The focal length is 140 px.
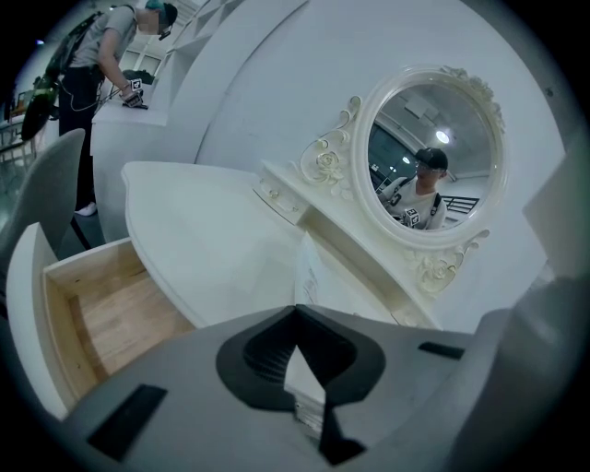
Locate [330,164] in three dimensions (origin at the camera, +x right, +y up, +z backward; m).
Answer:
(0.111, 0.216, -0.378)

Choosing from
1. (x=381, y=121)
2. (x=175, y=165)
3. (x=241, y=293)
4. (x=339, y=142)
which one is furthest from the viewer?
(x=381, y=121)

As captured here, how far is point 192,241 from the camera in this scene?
0.524 feet

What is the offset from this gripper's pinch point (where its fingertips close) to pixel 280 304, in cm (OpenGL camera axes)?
(-2.4, -3.6, -6.2)

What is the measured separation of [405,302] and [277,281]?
0.374 meters

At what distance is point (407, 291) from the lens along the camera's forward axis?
0.920ft

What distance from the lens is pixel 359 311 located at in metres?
0.258

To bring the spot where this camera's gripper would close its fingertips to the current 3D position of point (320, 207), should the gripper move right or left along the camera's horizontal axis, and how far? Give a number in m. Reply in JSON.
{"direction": "right", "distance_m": 0.056}

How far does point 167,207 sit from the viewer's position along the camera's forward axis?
0.167m

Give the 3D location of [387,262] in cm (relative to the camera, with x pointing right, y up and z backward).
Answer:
(25.2, -6.7, -32.5)

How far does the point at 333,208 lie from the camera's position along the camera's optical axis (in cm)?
38.0

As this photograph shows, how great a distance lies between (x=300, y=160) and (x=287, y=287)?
393mm

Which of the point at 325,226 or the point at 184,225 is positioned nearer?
the point at 184,225

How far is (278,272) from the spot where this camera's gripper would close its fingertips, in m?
0.110

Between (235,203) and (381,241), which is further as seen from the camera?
(381,241)

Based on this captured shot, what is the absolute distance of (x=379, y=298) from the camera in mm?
359

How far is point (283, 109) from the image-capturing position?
436 millimetres

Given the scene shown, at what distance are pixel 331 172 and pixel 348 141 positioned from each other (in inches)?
4.28

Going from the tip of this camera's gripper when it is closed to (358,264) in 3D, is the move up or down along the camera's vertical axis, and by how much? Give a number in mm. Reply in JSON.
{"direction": "down", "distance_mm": 34}

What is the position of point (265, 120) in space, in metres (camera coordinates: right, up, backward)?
(-0.113, 0.492, -0.477)

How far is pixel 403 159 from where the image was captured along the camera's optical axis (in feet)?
11.252

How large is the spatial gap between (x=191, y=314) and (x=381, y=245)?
1.537 ft

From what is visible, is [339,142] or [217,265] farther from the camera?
[339,142]

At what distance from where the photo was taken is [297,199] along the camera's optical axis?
342mm

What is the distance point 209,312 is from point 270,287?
0.283ft

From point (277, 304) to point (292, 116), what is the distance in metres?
0.606

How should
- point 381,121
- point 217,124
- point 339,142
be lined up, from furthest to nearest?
point 381,121
point 217,124
point 339,142
